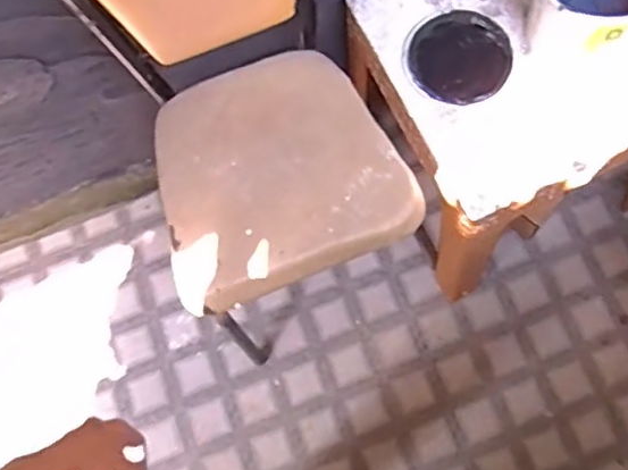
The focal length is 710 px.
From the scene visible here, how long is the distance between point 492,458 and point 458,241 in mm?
433

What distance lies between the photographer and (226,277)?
1033 millimetres

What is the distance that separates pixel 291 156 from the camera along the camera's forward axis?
1.074 metres

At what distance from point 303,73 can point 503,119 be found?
32.3 cm

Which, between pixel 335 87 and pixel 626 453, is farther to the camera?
pixel 626 453

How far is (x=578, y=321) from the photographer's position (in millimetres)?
1409

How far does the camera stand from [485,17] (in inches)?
45.41

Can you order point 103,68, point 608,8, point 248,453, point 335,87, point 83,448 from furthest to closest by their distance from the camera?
point 248,453 → point 103,68 → point 335,87 → point 608,8 → point 83,448

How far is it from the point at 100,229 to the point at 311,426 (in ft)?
2.055

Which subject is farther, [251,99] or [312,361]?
[312,361]

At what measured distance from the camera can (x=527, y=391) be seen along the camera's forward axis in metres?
1.398

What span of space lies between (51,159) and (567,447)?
1.130m

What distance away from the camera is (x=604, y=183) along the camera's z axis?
1.470m

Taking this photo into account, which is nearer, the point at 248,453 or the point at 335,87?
the point at 335,87

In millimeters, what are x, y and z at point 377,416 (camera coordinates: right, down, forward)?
(127, 357, 1419)

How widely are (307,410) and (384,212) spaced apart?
57.8 centimetres

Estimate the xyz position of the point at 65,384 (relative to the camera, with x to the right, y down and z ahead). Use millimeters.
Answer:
(-499, 302, 1536)

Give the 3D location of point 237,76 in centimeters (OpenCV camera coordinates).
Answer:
(-11.9, -25.4, 115.7)

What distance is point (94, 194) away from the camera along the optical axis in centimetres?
155.0

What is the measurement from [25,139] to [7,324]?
46.2 cm

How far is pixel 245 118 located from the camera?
1117 millimetres

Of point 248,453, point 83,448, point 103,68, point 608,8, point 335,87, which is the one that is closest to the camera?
point 83,448

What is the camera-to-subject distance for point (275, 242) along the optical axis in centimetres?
102.7
